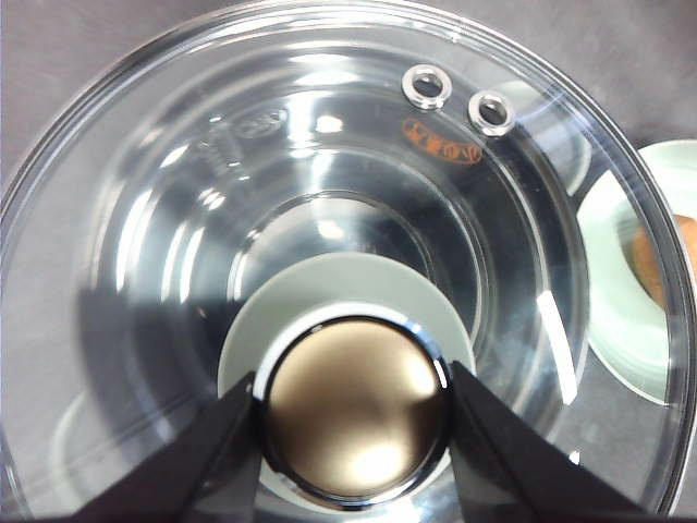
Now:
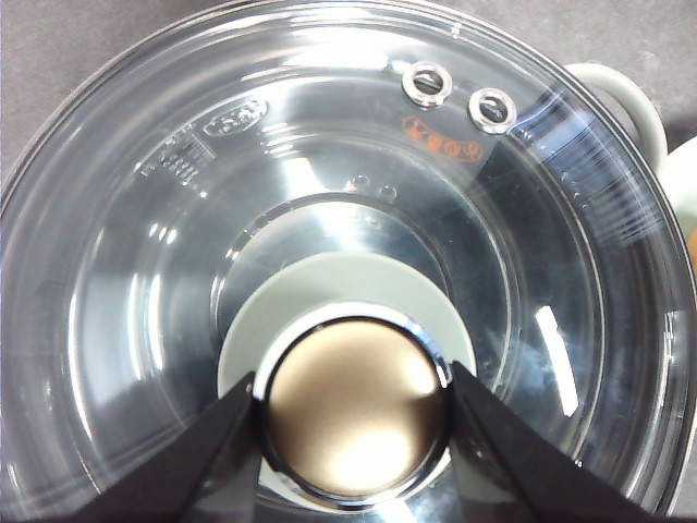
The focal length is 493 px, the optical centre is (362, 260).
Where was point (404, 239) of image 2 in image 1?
[393, 230]
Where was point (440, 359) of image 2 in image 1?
moved
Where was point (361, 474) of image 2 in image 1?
moved
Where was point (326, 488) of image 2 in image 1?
moved
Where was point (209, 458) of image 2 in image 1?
on the gripper
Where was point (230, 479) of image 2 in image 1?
on the gripper
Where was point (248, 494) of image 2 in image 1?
on the gripper
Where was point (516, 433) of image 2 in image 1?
on the gripper
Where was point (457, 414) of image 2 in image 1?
on the gripper
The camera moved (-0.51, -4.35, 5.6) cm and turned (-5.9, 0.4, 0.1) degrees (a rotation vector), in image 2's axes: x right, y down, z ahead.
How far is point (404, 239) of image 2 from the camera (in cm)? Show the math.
Same point in image 1: (393, 230)
Lens distortion: small
Without the rotation = (393, 230) rotated by (5.9, -0.4, -0.1) degrees = (390, 179)
Disparity in y = 179 − 239 = -60 px
Pixels from centre = 179 − 260 = -81 px
Depth = (focal length × move down − pixels from centre × move ahead) ÷ disparity = (493 × (-4.35) − (-81) × 5.6) ÷ (-60) = (-2144.55 − (-453.6)) ÷ (-60) = -1690.95 ÷ (-60) = 28.2 cm
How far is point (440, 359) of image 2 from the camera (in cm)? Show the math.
Same point in image 1: it moved, so can't triangulate
Estimated depth ≈ 11.0 cm
